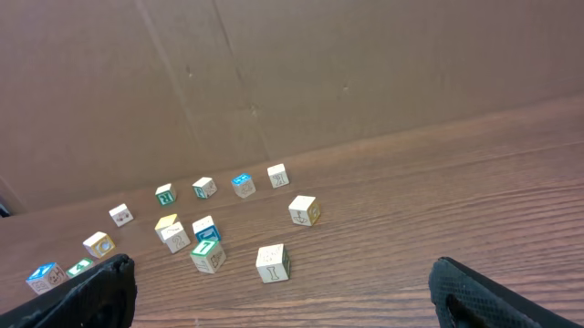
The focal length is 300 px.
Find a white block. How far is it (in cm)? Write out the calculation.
Pixel: (272, 262)
Edge pixels: (270, 246), (276, 280)
Apparent size = sqrt((276 - 270)**2 + (280 - 246)**2) = 35 px
True size ~ 3.8 cm
Distance = focal length * true size / apparent size = 300 * 3.8 / 35 = 32.6 cm
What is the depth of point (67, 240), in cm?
59.8
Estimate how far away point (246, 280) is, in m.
0.356
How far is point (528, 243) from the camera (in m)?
0.289
